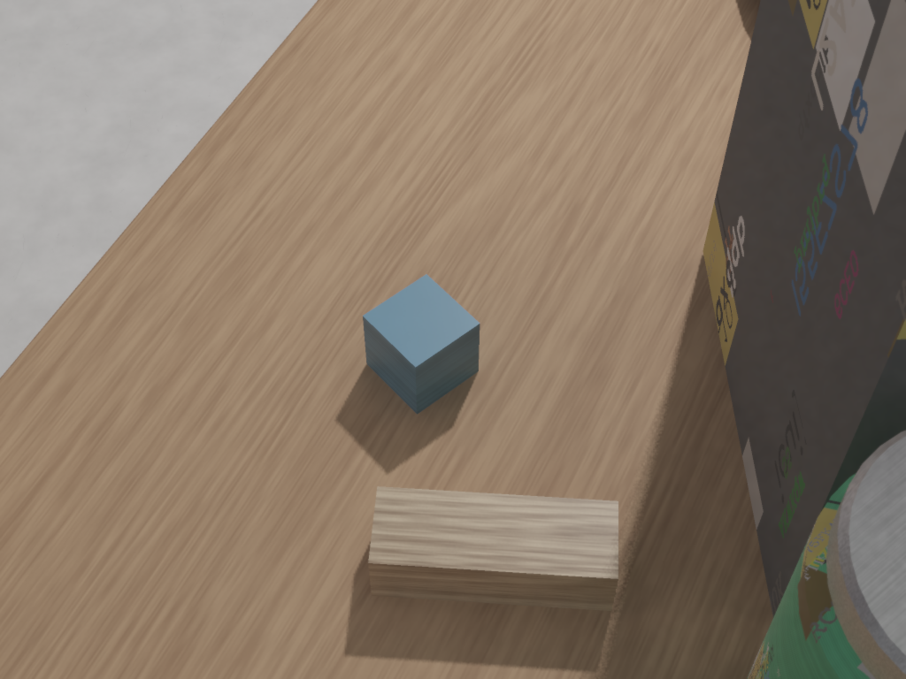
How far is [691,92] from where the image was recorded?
1.918 ft

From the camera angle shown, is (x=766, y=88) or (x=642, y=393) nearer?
(x=766, y=88)

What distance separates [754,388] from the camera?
1.493 ft

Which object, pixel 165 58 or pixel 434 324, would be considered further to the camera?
pixel 165 58

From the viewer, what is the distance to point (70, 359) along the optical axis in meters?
0.50

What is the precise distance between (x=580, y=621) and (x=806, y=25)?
0.642 feet

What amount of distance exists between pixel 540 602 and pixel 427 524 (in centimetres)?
4.5

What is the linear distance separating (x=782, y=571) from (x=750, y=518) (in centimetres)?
3.8

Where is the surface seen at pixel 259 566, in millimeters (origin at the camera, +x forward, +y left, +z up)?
(451, 64, -75)

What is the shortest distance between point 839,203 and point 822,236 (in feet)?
0.06

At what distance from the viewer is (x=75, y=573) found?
449mm

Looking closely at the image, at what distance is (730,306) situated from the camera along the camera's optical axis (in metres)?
0.49

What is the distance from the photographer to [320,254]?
0.53m

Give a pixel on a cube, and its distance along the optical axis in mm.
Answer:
(421,343), 469 mm

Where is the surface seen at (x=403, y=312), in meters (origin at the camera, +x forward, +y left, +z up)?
(0.477, 0.017, 0.009)

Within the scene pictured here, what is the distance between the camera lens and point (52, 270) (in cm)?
148.6

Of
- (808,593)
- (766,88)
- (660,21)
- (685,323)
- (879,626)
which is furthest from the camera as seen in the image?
(660,21)

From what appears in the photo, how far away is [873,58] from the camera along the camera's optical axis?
328 mm
